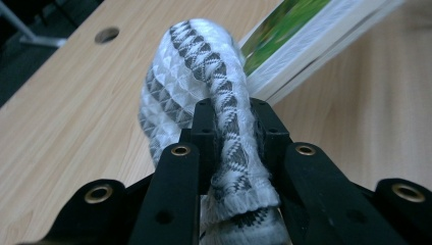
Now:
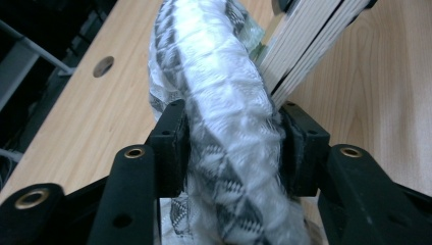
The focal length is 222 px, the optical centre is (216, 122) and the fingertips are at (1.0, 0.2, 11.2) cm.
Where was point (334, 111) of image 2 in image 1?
[317, 105]
